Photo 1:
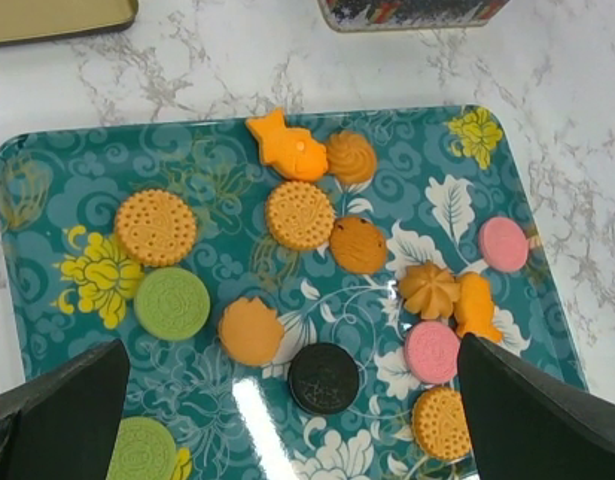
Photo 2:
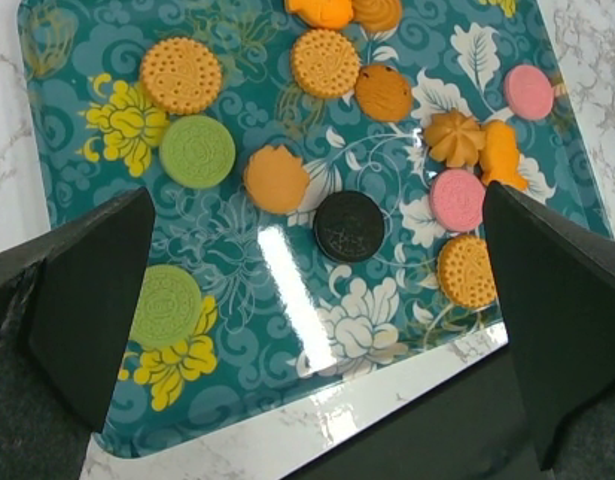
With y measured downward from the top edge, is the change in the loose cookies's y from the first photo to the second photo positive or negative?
negative

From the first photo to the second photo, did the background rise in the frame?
yes

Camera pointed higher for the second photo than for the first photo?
no

